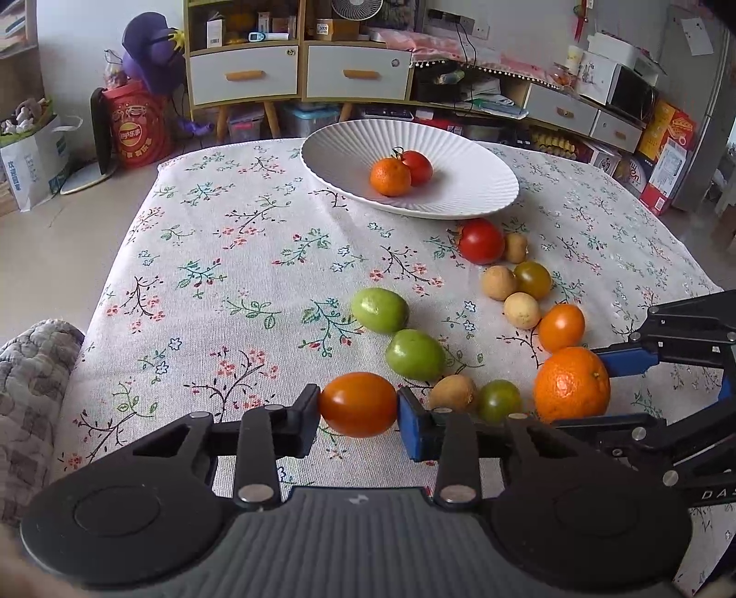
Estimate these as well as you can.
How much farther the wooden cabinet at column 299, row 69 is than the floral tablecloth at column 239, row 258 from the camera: 0.67 metres.
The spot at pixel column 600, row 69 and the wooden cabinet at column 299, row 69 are 1.45 metres apart.
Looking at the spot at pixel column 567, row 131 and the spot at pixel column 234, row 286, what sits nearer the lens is the spot at pixel column 234, row 286.
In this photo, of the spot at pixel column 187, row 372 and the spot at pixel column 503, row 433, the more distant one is the spot at pixel column 187, row 372.
